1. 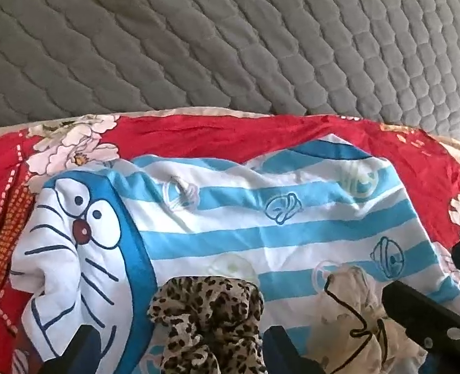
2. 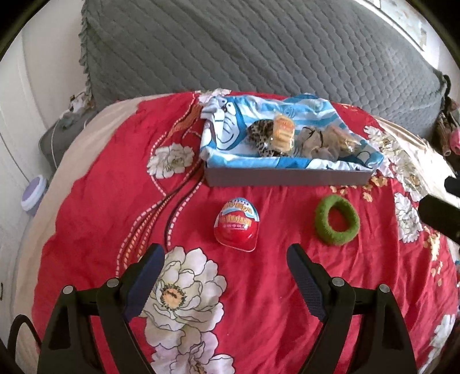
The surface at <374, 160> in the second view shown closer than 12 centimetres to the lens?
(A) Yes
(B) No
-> (B)
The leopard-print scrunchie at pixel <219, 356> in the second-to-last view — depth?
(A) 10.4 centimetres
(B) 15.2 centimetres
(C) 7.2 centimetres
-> (B)
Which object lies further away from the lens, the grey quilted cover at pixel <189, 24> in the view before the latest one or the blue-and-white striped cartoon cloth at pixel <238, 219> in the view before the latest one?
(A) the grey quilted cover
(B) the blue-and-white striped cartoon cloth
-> (A)
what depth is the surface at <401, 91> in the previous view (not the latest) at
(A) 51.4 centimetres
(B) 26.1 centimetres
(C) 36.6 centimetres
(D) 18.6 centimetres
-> (A)
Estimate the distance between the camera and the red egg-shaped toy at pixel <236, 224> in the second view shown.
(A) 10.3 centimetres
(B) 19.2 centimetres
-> (B)
